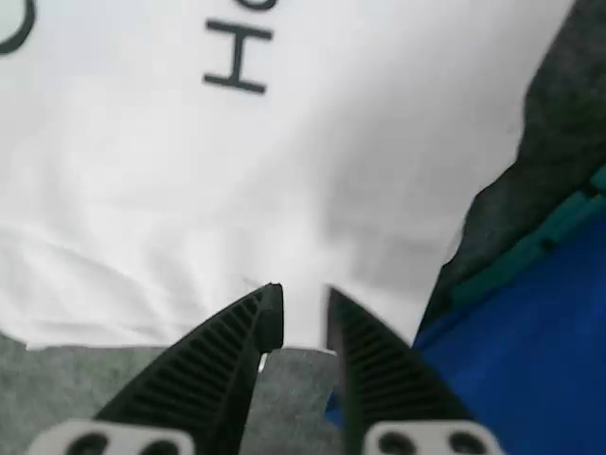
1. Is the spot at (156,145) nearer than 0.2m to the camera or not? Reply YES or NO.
YES.
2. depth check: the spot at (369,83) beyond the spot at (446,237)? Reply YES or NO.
NO.
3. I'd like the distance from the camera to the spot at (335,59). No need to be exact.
0.13m.
